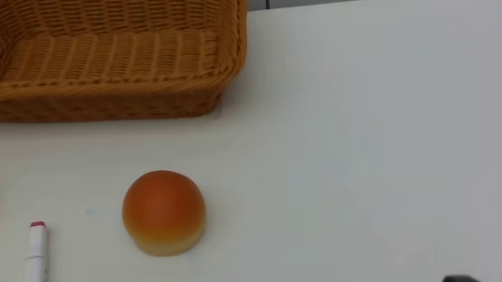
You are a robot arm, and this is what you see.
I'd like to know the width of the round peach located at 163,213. Approximately 6.2cm.
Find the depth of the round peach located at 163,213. Approximately 40.8cm.
